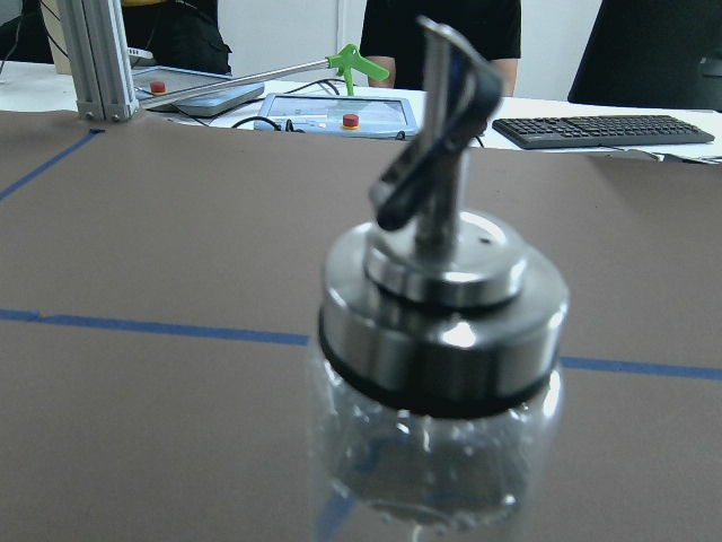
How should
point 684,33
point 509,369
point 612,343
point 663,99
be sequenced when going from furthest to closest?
1. point 663,99
2. point 684,33
3. point 612,343
4. point 509,369

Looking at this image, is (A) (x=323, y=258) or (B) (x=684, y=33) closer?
(A) (x=323, y=258)

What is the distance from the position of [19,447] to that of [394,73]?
4.874ft

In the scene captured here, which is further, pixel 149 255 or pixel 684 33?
pixel 684 33

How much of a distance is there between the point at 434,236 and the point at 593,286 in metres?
0.354

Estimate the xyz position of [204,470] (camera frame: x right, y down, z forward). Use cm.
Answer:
(-7.7, 9.8, 25.3)

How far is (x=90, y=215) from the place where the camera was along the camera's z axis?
46.1 centimetres

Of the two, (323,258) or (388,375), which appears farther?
(323,258)

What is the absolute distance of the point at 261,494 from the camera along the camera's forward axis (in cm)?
24.5

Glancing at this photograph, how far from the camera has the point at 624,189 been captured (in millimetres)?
584

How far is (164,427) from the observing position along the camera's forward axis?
10.78 inches

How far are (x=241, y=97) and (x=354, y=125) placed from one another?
1.012 feet

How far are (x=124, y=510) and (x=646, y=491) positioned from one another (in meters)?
0.249

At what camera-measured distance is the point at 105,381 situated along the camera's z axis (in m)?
0.298

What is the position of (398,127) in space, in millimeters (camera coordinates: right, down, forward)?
(66, -259, 951)

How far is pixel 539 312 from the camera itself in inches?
3.87

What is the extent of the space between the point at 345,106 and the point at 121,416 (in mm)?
877

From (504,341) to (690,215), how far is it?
0.547 metres

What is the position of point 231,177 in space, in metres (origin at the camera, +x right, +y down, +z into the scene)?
(-0.137, -0.096, 0.547)

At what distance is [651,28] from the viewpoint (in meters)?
0.692

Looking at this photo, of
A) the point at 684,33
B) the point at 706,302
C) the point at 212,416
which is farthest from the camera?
the point at 684,33

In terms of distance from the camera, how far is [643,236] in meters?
0.491

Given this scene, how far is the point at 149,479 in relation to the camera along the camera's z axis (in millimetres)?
247
